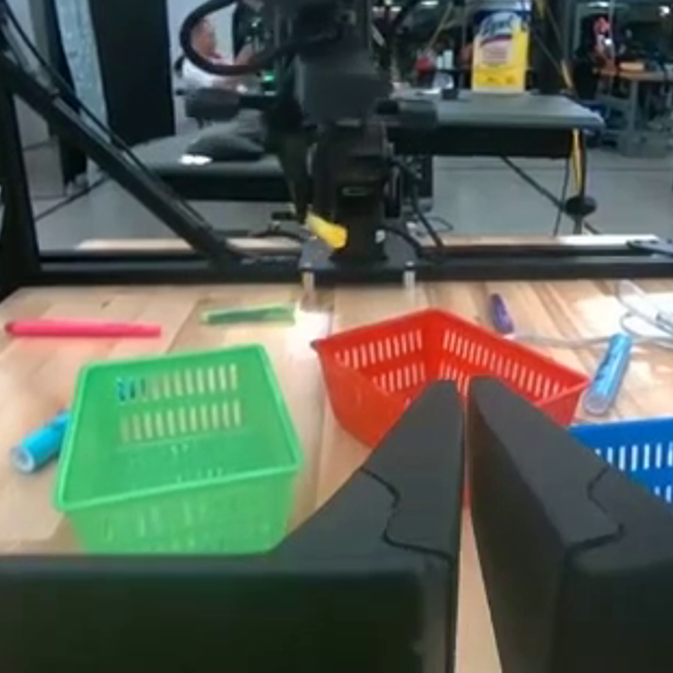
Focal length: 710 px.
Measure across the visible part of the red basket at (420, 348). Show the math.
Real size ≈ 14.8 cm
Opposite edges: (326, 386), (555, 362)
Size in pixels = √((555 - 326)² + (386 - 362)²) = 230 px
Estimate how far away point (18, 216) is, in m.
0.728
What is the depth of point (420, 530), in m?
0.060
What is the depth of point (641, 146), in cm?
559.8
